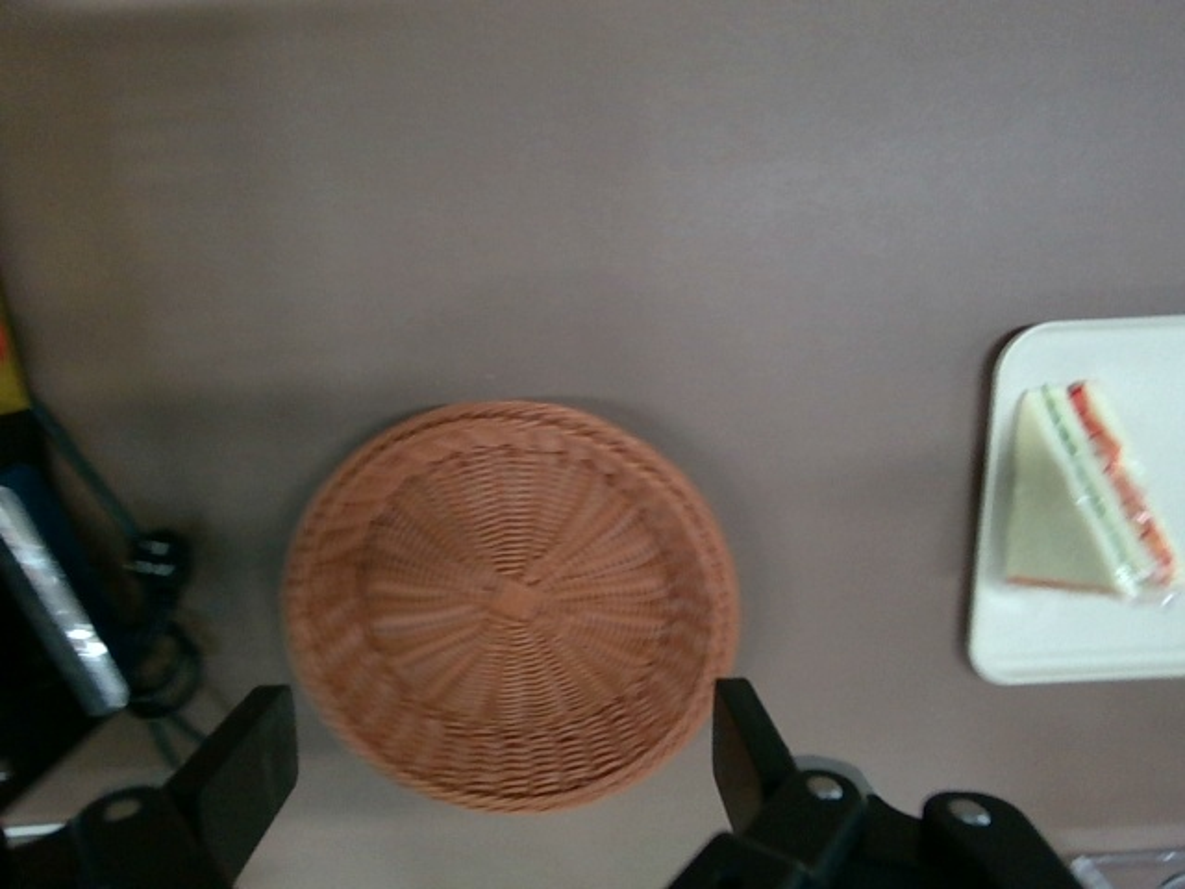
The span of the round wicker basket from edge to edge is 28.9 cm.
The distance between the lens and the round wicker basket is 50.2 cm.
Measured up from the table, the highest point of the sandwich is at 10.6 cm.
